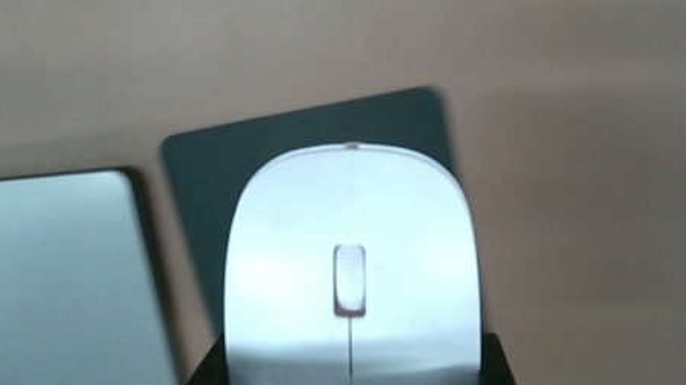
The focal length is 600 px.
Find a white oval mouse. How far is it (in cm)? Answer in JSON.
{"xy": [351, 285], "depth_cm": 12.6}
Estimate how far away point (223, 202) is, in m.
0.332
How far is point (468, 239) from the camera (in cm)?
12.7
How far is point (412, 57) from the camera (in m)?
0.304
